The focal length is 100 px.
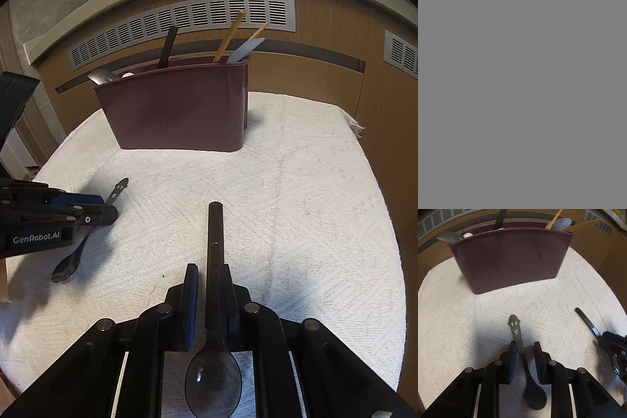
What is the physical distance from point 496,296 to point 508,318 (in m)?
0.048

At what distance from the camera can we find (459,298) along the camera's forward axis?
0.160 meters

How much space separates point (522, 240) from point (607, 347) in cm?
19.4

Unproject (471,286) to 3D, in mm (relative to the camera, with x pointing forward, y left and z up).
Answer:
(147, 86, 46)

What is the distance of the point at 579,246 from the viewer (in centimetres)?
37.2

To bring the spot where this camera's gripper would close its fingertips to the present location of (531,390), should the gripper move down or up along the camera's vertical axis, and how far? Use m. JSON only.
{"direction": "down", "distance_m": 0.057}

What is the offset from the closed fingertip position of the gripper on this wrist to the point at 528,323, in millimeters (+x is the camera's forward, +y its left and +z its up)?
(14, -6, 26)

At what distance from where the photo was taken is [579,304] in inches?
6.45

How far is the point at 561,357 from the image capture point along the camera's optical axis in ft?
0.393

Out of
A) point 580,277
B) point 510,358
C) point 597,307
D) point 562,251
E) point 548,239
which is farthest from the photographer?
point 580,277

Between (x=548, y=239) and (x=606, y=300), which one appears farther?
(x=606, y=300)

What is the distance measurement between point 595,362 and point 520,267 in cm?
19.7

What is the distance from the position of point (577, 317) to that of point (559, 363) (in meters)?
0.106

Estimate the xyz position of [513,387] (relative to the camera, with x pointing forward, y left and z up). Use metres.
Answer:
(0.100, 0.013, -0.092)

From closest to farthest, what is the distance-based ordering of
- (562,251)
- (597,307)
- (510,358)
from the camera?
(510,358)
(562,251)
(597,307)

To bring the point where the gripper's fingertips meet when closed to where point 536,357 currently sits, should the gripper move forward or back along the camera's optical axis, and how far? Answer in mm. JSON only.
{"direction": "back", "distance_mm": 32}

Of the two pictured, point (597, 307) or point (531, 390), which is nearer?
point (531, 390)

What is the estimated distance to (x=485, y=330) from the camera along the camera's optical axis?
0.135 m

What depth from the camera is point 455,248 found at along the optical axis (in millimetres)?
79

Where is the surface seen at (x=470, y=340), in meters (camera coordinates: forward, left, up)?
(0.126, 0.075, -0.038)

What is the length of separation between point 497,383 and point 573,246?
0.568 m

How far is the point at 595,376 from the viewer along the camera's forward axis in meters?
0.101

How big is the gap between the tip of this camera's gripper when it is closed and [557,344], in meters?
0.047

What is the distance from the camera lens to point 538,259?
14.0 centimetres

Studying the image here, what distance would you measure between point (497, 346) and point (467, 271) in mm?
114

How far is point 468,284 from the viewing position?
0.465 feet

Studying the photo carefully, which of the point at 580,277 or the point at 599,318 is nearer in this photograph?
the point at 599,318
